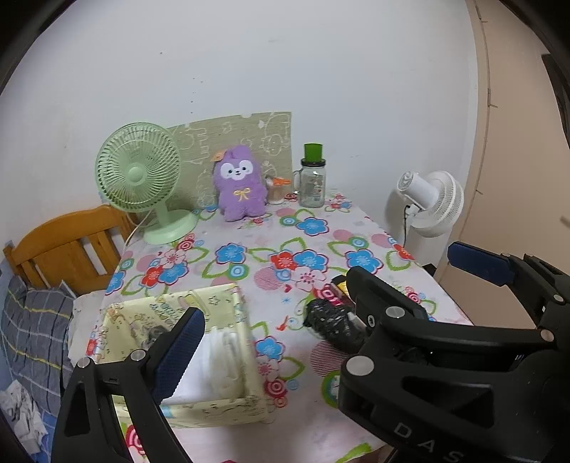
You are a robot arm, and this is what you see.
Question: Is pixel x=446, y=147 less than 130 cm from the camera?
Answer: yes

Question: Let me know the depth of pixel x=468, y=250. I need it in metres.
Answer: About 0.11 m from the camera.

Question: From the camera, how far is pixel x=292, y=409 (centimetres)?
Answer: That's 22 cm.

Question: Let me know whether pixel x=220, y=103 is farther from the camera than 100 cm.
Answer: no

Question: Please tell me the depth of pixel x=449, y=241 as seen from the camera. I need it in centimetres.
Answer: About 114 cm.

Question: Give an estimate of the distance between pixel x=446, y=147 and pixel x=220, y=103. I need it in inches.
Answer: Close to 41 in.

